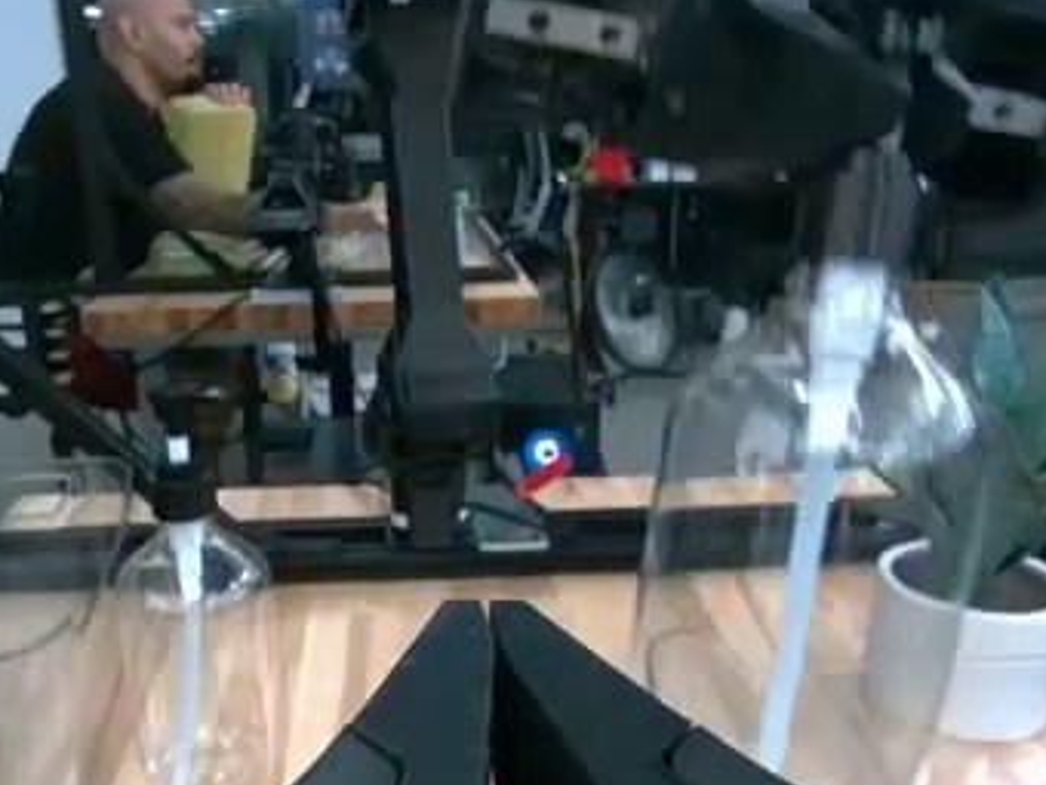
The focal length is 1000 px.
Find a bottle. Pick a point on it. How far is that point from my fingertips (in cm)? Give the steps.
Where the fingertips would meet: at (506, 652), depth ≈ 10.9 cm
Bottle: at (192, 583), depth ≈ 46.7 cm
Ahead = object depth − fingertip depth = 46.7 − 10.9 = 35.8 cm
Right of the fingertips ≈ -11.2 cm
Down from the fingertips ≈ 2.9 cm
Total distance = √(ahead² + right² + down²) = √(35.8² + (-11.2)² + 2.9²) = 37.6 cm
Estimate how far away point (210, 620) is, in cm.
47.0
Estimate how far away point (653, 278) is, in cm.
422.5
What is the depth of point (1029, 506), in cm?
48.9
